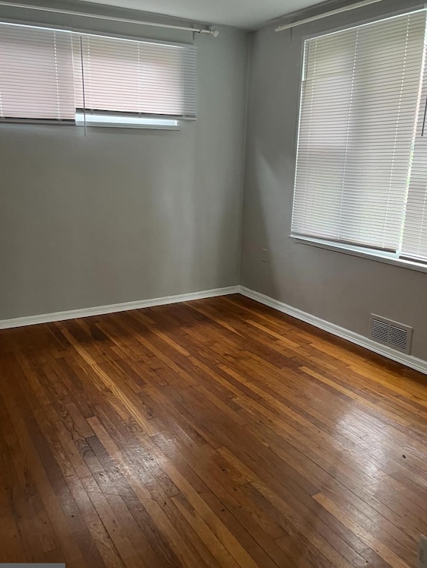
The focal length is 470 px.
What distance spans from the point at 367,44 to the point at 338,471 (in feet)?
9.18

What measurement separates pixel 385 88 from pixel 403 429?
220cm

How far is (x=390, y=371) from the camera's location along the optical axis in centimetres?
322

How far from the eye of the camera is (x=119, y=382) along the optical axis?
294 cm

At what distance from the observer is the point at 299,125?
3.95m

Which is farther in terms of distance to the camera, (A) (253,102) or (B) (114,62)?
(A) (253,102)

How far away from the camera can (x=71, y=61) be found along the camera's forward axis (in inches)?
140

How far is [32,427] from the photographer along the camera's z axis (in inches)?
95.3

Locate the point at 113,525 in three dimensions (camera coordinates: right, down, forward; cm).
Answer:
(-38, 92, 181)

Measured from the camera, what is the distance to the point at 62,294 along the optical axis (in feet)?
12.9

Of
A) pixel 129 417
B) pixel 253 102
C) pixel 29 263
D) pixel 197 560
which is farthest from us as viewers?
pixel 253 102

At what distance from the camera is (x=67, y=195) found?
377 cm

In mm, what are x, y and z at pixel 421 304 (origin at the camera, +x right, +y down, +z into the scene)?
(1380, 135, 3170)

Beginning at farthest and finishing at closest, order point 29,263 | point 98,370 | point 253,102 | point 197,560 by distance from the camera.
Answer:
1. point 253,102
2. point 29,263
3. point 98,370
4. point 197,560

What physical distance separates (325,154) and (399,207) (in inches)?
32.0

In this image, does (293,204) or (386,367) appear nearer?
(386,367)

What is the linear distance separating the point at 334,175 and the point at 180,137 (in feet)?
4.69

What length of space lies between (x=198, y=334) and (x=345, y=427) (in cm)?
153

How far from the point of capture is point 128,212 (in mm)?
4081

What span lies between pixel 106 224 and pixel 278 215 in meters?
1.55

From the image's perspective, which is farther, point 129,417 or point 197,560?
point 129,417

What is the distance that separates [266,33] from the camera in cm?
417

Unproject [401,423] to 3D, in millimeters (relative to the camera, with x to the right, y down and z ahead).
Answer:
(1018, 758, 2596)
